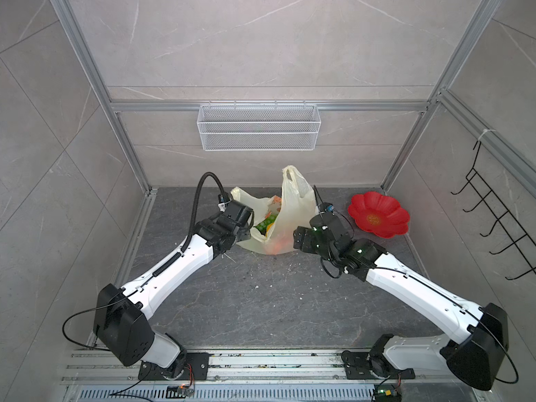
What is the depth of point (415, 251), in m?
1.068
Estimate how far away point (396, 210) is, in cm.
110.6
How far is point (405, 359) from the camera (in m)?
0.588
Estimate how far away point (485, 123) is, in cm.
74.0
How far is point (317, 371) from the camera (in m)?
0.744
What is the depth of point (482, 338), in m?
0.391
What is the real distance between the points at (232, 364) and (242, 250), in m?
0.387
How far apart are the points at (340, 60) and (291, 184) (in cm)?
44.1
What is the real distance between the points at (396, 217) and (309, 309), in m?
0.581
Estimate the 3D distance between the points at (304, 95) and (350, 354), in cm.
88.0
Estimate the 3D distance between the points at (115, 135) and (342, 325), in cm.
109.7
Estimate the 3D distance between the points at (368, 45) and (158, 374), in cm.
119.6
